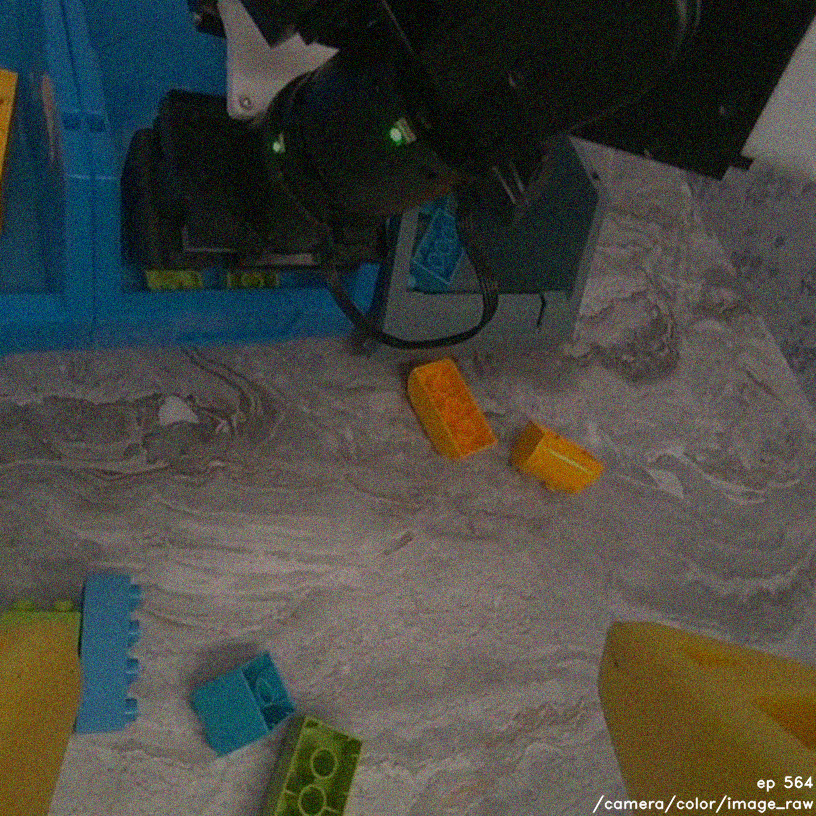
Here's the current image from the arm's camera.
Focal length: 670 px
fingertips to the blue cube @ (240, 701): left by 4.2cm, down by 17.2cm, forward by 14.0cm
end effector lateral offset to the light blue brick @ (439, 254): right by 7.1cm
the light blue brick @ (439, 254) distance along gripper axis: 40.2cm
